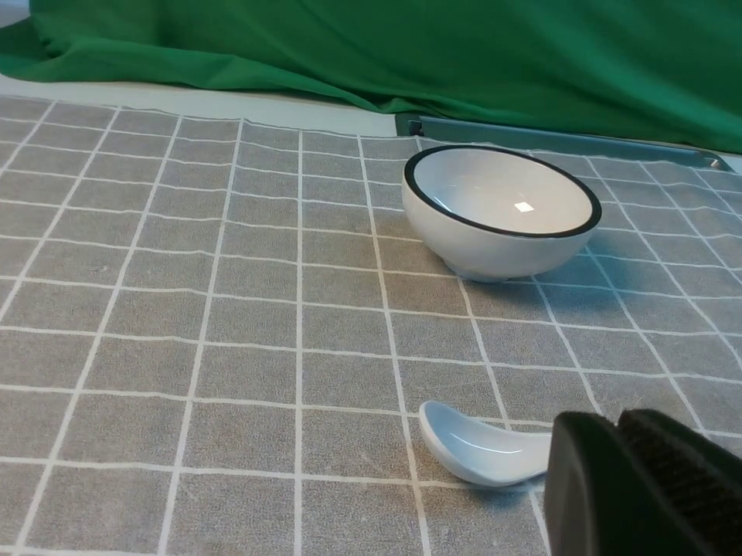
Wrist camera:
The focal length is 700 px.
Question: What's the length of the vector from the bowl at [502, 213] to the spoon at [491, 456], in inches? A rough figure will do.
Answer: 8 in

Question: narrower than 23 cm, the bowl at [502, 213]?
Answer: yes

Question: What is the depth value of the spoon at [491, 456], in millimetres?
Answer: 288 mm

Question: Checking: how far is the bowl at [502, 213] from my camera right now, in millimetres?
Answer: 437 mm

